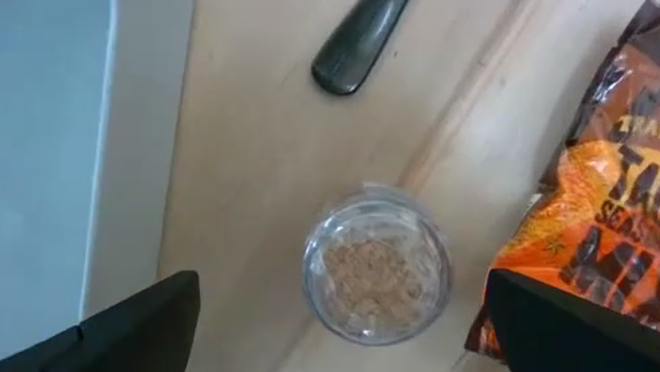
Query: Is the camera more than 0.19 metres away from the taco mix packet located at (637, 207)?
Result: No.
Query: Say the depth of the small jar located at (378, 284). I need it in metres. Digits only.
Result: 0.102
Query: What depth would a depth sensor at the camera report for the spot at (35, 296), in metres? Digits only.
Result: 0.169
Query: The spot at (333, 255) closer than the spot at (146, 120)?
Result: Yes.
